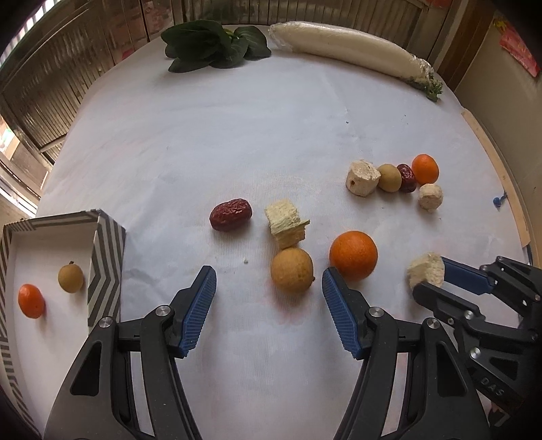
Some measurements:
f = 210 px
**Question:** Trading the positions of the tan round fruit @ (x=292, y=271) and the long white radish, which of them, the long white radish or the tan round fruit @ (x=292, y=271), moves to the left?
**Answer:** the long white radish

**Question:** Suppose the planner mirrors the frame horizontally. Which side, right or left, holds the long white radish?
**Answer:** left

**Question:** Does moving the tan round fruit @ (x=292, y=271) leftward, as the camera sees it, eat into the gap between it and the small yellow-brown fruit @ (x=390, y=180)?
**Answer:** no

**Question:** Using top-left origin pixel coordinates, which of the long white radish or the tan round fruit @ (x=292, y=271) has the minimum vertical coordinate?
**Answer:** the long white radish

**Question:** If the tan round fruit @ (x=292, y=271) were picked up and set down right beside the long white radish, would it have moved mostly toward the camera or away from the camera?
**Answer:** away from the camera

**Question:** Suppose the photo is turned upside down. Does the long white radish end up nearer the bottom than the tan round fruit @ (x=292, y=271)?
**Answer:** yes

